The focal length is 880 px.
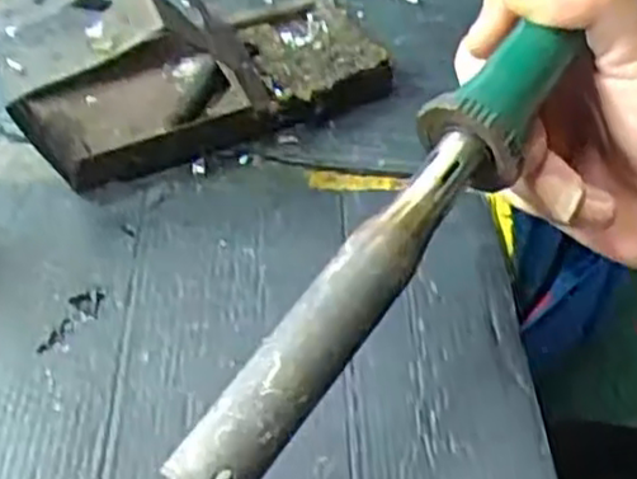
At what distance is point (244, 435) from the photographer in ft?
0.676

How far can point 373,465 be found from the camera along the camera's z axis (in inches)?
11.38

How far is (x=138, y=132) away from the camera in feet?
1.351

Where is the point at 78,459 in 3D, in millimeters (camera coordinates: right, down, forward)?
(-77, 70, 288)

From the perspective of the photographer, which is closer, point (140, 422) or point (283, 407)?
point (283, 407)

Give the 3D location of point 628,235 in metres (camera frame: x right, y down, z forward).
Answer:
(0.103, -0.001, 0.288)

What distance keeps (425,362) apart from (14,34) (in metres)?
0.207

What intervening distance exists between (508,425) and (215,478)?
0.132 m

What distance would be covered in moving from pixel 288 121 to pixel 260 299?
10.2cm

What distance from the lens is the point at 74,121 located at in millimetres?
408

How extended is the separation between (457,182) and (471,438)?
0.100 m

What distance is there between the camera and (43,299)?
0.334m

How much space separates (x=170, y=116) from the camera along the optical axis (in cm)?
40.4

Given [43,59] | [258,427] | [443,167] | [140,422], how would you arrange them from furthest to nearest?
[43,59] > [140,422] > [443,167] > [258,427]

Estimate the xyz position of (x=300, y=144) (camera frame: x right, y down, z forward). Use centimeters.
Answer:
(-0.8, -4.4, 40.4)

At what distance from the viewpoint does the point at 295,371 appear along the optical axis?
212mm

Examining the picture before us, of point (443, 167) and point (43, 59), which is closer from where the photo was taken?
point (443, 167)

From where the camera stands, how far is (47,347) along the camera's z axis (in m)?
0.318

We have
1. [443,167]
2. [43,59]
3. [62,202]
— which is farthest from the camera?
[62,202]

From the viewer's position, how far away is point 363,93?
420 mm

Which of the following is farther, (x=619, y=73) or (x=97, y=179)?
(x=97, y=179)

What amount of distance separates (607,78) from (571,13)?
0.025m

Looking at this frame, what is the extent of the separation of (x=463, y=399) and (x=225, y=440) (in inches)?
4.90
